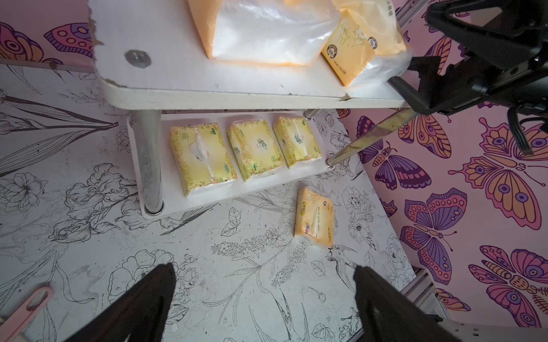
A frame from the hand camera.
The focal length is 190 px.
(1) Looking at the image, is the pale yellow tissue pack at pixel <206, 169> situated on the gripper's left or right?
Solution: left
(2) Along the direction of approach, how far does the pale yellow tissue pack at pixel <206, 169> lie ahead of the tips? I need it in millimeters. Digits only.
Solution: 242
